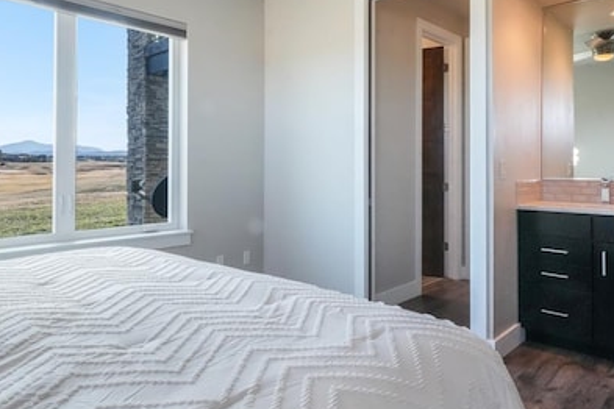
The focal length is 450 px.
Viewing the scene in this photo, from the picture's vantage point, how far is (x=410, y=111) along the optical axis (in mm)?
3891

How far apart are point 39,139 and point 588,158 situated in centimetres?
354

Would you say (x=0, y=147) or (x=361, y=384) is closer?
(x=361, y=384)

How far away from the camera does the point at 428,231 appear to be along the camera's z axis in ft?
15.3

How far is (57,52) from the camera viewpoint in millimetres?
2588

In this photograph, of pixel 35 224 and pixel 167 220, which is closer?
pixel 35 224

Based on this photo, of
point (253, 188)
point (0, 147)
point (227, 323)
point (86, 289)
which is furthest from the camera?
point (253, 188)

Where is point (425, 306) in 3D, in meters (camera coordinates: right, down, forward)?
(0.91, 0.79, 3.81)

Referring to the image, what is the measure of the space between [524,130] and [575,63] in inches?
27.6

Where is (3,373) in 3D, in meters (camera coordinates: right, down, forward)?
(-0.53, 0.30, 0.76)

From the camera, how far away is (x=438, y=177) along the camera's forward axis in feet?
14.9

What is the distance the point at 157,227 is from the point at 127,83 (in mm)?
1053

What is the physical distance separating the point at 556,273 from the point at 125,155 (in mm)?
2864

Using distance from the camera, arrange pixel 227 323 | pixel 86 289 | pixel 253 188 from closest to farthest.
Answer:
pixel 227 323 < pixel 86 289 < pixel 253 188

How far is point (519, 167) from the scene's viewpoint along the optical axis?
303cm

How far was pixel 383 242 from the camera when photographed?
3.66 metres

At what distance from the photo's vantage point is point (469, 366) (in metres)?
1.05

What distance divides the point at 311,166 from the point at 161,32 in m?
1.49

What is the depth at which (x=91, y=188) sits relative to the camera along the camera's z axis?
284cm

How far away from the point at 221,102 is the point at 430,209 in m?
2.34

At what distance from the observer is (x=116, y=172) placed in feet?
9.79

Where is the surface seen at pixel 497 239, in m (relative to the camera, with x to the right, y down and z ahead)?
(1.07, 0.19, 2.76)

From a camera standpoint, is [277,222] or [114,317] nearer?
[114,317]
